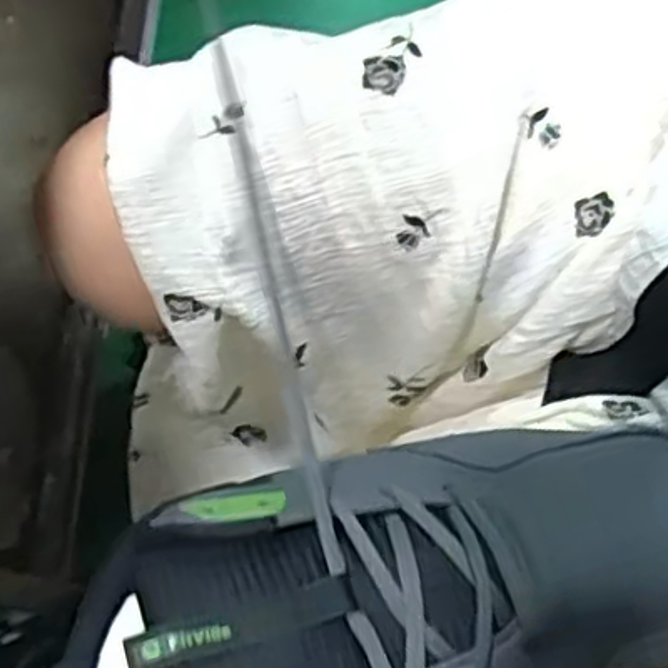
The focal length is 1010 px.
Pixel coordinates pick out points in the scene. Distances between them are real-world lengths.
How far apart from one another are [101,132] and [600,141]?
0.702 feet

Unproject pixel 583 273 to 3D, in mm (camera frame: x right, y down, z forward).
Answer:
(106, -25, 434)

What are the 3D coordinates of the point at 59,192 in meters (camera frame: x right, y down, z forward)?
(-0.125, -0.064, 0.459)

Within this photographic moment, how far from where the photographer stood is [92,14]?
918 millimetres

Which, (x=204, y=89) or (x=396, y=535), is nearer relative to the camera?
(x=396, y=535)

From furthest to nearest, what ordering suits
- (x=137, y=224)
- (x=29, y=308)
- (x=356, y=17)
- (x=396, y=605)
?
(x=356, y=17), (x=29, y=308), (x=137, y=224), (x=396, y=605)

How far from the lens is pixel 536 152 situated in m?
0.43

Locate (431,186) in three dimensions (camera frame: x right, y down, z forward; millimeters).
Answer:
(40, -61, 427)

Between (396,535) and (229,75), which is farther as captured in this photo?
(229,75)

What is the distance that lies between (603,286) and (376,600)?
0.566 feet

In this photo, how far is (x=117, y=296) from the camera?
0.46m

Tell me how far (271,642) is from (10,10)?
0.72 metres

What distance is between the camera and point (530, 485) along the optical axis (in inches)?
15.48

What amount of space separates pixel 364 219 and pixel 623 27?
136 mm

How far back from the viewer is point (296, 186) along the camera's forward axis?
426 millimetres

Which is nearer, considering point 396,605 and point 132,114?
point 396,605

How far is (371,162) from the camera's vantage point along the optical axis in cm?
42.5

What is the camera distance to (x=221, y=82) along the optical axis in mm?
441

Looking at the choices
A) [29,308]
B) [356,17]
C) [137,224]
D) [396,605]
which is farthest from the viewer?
[356,17]

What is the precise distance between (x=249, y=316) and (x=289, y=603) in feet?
0.46

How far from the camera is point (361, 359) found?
49.3 cm

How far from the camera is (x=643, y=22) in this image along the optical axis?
1.442ft

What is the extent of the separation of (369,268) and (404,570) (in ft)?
0.47
